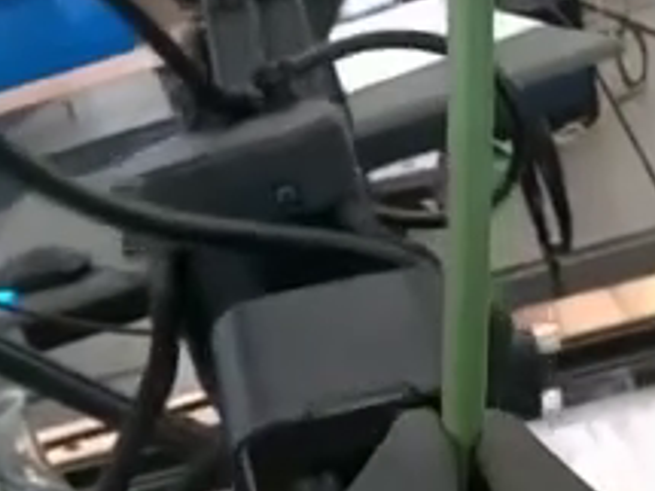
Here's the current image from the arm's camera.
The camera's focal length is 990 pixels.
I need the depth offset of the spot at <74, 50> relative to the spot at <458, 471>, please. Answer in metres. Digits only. 2.152
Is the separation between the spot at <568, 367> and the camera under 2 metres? yes
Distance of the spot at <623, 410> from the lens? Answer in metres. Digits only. 0.653
